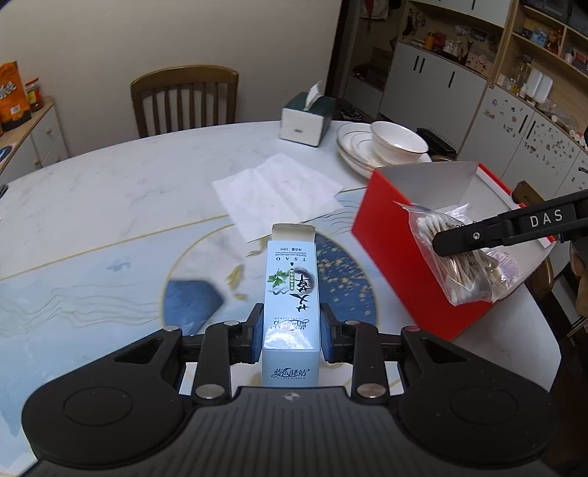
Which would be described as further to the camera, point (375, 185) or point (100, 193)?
point (100, 193)

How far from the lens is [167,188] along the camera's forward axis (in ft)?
1.328

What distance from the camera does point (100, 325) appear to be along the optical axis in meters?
0.243

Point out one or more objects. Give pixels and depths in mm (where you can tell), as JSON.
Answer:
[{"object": "chair", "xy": [184, 99], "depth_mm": 997}, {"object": "red box", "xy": [397, 264], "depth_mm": 314}, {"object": "tissue box", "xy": [305, 119], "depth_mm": 505}, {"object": "tall light-blue carton", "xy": [290, 301], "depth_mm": 148}, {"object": "bowl", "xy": [399, 141]}, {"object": "paper napkin", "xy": [276, 191], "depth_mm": 422}]

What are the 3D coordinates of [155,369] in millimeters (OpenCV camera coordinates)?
(-38, 35, 65)

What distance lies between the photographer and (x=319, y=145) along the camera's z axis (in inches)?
21.76

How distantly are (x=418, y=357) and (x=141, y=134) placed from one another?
1.265m

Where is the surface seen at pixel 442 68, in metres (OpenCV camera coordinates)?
(1.191, -1.398, 1.608)

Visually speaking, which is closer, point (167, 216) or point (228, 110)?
point (167, 216)

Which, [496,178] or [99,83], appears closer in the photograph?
[496,178]

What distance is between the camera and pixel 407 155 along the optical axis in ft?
1.395

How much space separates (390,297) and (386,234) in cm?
7.8

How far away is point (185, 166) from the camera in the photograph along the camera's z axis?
44.8 centimetres

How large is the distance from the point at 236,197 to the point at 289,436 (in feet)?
1.263

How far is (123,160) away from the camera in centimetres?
44.7

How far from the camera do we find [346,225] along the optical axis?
397 mm

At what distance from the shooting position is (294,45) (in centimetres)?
101.0

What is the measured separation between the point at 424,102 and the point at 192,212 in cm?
227.3
